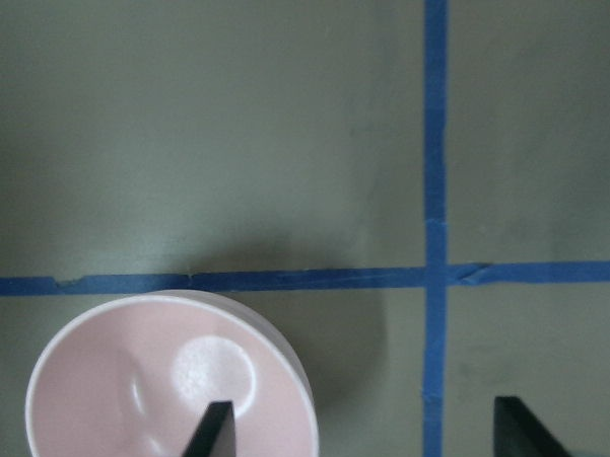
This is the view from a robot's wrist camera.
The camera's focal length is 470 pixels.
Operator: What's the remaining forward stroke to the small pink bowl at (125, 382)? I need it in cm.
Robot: 7.1 cm
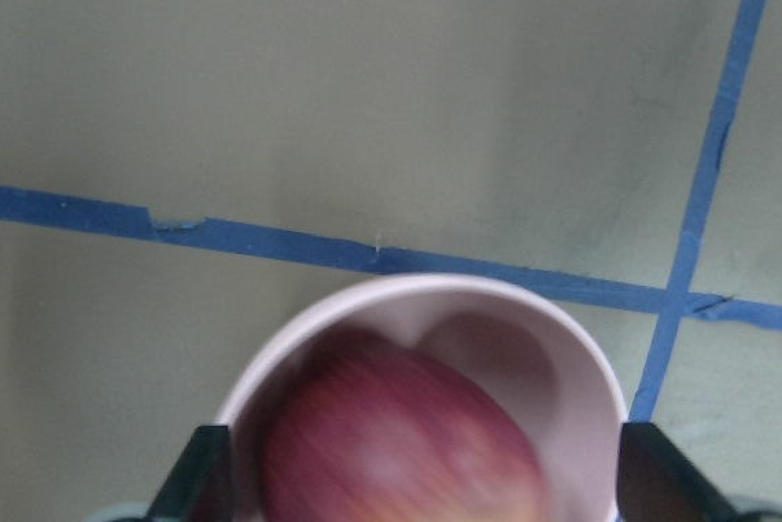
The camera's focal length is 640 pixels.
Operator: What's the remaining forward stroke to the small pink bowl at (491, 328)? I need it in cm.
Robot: 5.1 cm
